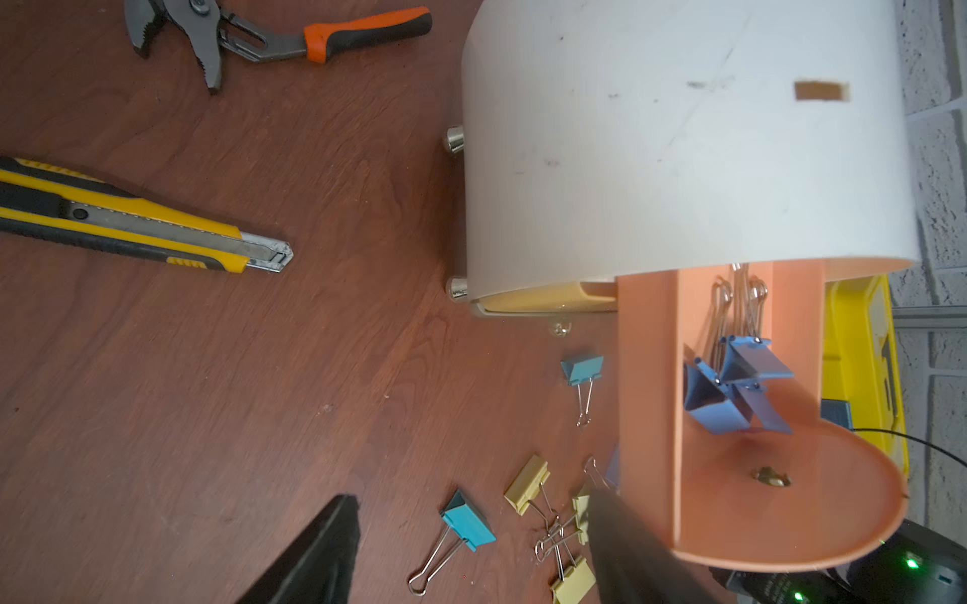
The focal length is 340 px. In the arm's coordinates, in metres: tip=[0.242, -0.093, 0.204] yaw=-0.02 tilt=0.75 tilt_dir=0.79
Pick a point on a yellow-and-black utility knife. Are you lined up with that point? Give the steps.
Yellow-and-black utility knife: pixel (82, 217)
Where the gripper would land if lowered straight down: (336, 391)
Gap right in the picture ≈ -0.132 m
Gap up in the picture ≈ 0.101 m
Picture right, in the arm's axes = (cos(yaw), sin(yaw)) = (cos(-0.02), sin(-0.02)) = (1.000, -0.020)
Picture up, in the arm's axes = (-sin(yaw), cos(yaw)) = (0.020, 1.000)
Move = gap right × picture right + gap up × picture up = -0.132 × (1.000, -0.020) + 0.101 × (0.020, 1.000) = (-0.130, 0.104) m
New position = tip + move = (0.242, -0.093) + (-0.130, 0.104) = (0.112, 0.011) m
Length of the move = √((-0.130)² + 0.104²) = 0.166 m
Lined up (within 0.02 m)? 0.166 ≥ 0.02, so no
